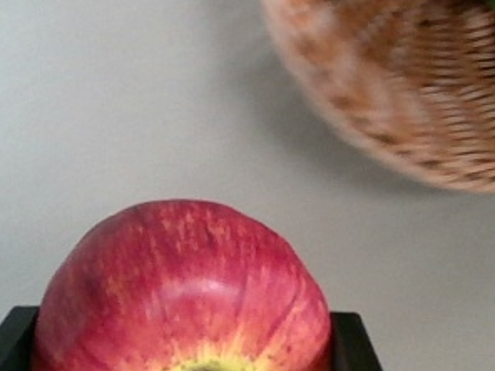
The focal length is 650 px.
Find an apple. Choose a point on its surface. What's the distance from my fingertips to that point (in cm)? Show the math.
Where the fingertips would meet: pixel (185, 360), depth: about 16.4 cm
Apple: pixel (181, 368), depth: about 12.8 cm
Ahead = object depth - fingertip depth = 12.8 - 16.4 = -3.6 cm
Right of the fingertips: about 0.2 cm
Down from the fingertips: about -1.2 cm
Distance = sqrt(ahead^2 + right^2 + down^2) = sqrt((-3.6)^2 + 0.2^2 + (-1.2)^2) = 3.8 cm
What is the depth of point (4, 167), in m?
0.348
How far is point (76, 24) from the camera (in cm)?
33.6
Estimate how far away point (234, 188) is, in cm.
36.1
